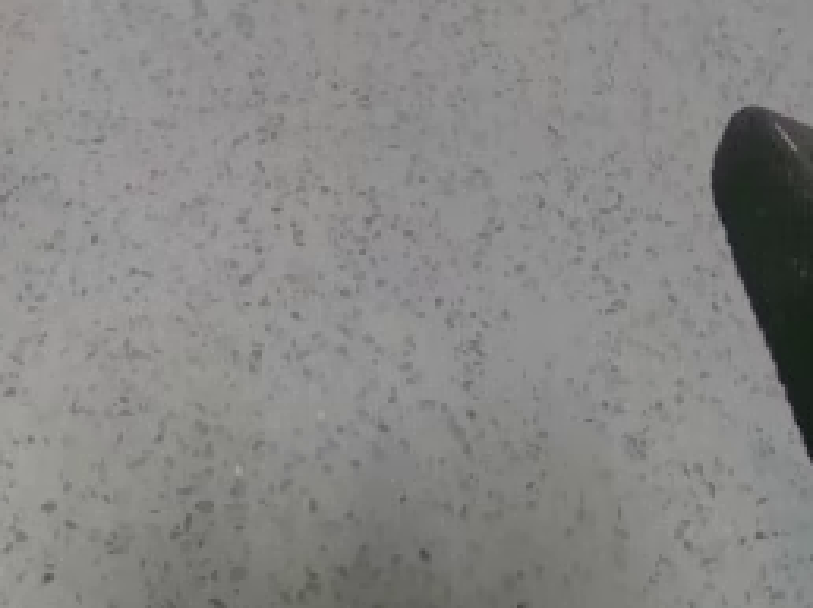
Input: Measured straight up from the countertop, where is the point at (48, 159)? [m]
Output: 0.000
